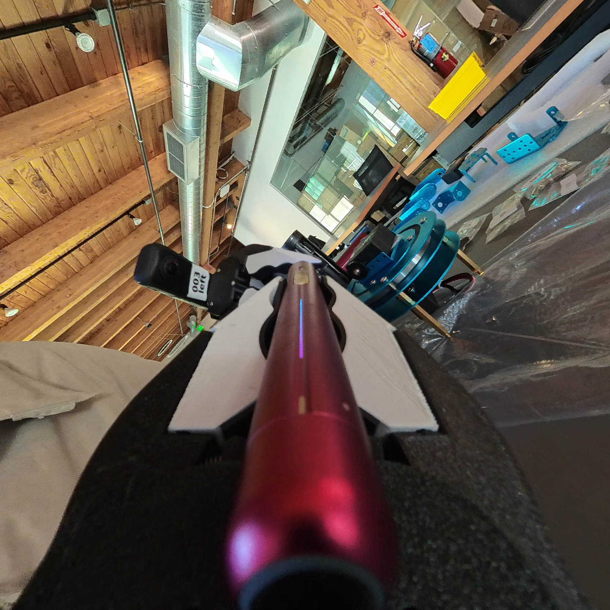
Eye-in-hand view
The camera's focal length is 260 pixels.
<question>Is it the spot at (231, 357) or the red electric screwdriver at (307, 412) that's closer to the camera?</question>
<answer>The red electric screwdriver at (307, 412) is closest.</answer>
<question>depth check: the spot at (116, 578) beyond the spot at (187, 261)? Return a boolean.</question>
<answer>False</answer>
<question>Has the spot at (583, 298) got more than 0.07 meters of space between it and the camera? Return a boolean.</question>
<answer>True</answer>
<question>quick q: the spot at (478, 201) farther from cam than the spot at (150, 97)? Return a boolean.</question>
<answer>False</answer>
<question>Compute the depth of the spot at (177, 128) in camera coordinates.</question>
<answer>About 3.004 meters.</answer>
